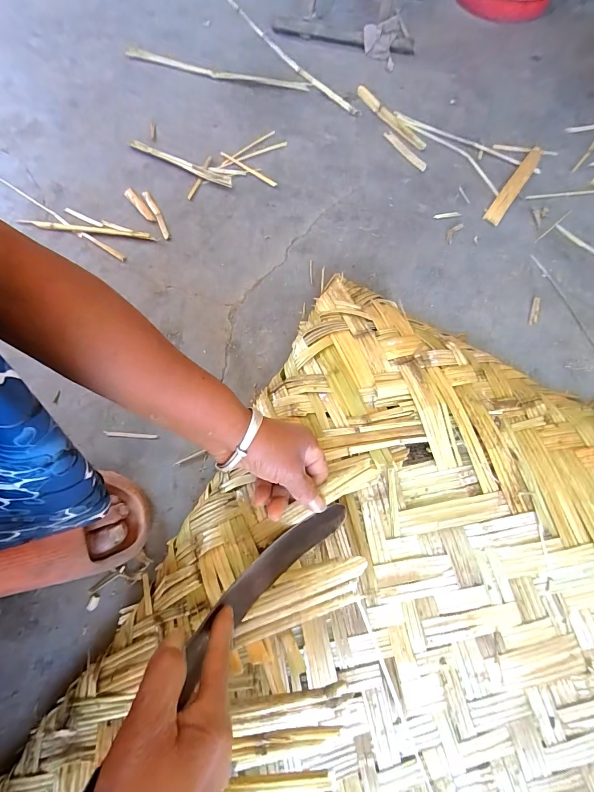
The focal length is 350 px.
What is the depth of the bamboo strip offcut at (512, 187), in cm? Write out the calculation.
Endpoints: (539, 148), (488, 222)
True size ≈ 15.7 cm
Size in the image = √((539 - 488)² + (222 - 148)²) = 90 px
Depth = focal length · true size / size in the image = 350 · 15.7 / 90 = 61.1 cm
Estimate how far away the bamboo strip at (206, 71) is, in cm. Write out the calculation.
Endpoints: (125, 54), (308, 90)
True size ≈ 38.2 cm
Size in the image = √((308 - 125)² + (90 - 54)²) = 187 px
Depth = focal length · true size / size in the image = 350 · 38.2 / 187 = 71.5 cm
